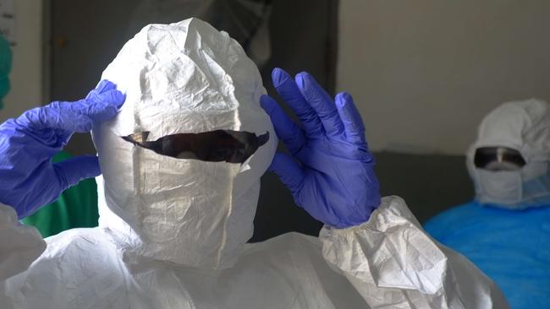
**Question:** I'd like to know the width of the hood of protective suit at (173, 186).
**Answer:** 0.29 m.

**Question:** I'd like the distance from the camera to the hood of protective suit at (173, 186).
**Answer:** 1.26 m.

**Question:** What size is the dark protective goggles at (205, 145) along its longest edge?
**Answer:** 0.17 m.

